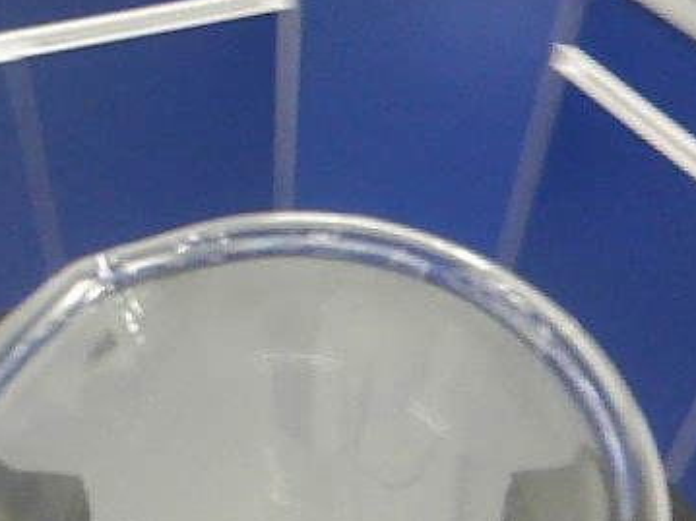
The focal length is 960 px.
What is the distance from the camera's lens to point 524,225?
56.66 inches

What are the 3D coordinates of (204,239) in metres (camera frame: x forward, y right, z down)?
(0.114, -0.017, -0.003)

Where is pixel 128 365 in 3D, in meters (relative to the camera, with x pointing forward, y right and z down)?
(0.116, -0.027, 0.013)

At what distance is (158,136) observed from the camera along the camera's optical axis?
1.392 meters

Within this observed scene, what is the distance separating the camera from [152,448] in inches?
4.68

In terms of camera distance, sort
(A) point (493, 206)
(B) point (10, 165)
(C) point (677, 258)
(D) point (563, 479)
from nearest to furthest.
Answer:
(D) point (563, 479) < (C) point (677, 258) < (B) point (10, 165) < (A) point (493, 206)

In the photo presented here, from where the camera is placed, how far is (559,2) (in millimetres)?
1218

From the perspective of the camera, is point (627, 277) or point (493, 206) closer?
point (627, 277)

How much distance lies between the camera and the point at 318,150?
4.928 feet

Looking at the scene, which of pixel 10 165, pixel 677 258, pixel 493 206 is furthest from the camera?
pixel 493 206

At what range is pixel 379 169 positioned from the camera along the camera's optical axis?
1489 millimetres

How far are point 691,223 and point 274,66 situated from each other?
628 mm

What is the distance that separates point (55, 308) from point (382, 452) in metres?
0.045

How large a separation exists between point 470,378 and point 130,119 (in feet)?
4.248

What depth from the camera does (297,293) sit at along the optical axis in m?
0.118

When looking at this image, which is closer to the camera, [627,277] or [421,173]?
[627,277]

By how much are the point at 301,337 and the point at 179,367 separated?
0.016 m

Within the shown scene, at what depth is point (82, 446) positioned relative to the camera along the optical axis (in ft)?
0.365

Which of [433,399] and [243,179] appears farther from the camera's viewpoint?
[243,179]

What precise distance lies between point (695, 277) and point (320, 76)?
0.591 metres

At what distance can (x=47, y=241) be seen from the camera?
4.648ft

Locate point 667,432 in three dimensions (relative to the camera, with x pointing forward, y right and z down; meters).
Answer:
(1.259, 0.412, 0.224)

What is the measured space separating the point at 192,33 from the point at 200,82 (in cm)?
7.9
